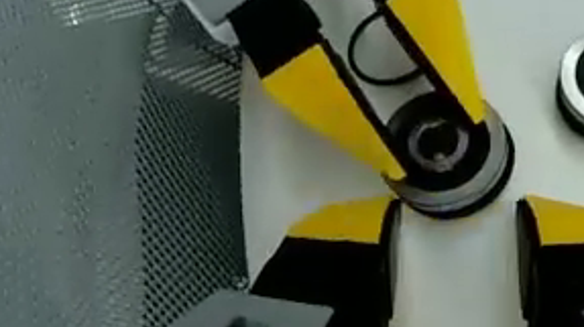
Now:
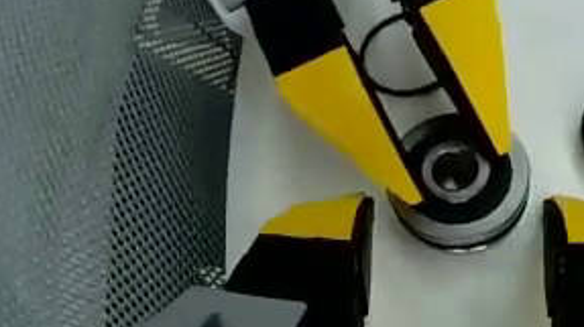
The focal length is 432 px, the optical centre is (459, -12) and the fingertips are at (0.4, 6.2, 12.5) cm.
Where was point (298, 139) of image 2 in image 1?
[294, 135]
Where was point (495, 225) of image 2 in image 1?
[479, 187]
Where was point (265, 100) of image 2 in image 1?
[263, 104]
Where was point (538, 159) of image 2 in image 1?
[515, 126]
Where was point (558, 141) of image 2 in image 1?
[532, 106]
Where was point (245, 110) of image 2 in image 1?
[249, 117]
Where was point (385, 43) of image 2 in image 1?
[370, 38]
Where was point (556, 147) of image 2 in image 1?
[530, 112]
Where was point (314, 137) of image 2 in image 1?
[307, 131]
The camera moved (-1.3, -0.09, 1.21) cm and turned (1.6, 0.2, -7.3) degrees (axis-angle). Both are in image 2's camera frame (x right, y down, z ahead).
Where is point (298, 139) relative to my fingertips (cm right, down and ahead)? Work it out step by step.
Match in image 1: (294, 135)
Lens distortion: too large to triangulate
Depth by eye ≈ 14.7 cm
Right of the camera ≈ -6.1 cm
Down from the camera ≈ 5.7 cm
From the fingertips = (right, down, depth) - fingertips = (-6.1, 5.7, 14.7) - (0.4, 6.2, 12.5) = (-6.5, -0.5, 2.2) cm
If I closed now, would that point be between the fingertips? no
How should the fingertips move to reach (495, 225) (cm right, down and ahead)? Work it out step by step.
Match in image 1: (479, 187)
Lens distortion: too large to triangulate
Depth by eye ≈ 10.4 cm
Right of the camera ≈ 1.0 cm
Down from the camera ≈ 6.4 cm
From the fingertips = (right, down, depth) - fingertips = (1.0, 6.4, 10.4) - (0.4, 6.2, 12.5) = (0.6, 0.2, -2.1) cm
If I closed now, would that point be between the fingertips? yes
